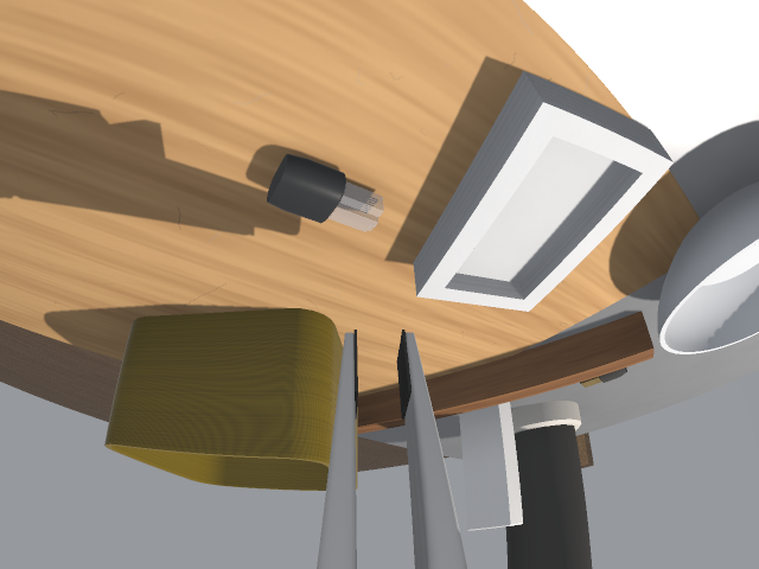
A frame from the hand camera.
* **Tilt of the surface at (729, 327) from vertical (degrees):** 20 degrees
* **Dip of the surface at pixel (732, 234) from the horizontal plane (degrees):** 71 degrees
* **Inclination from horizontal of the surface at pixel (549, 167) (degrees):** 0 degrees
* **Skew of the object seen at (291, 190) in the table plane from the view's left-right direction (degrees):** 32 degrees
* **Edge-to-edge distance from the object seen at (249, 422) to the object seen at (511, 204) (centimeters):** 5.7cm
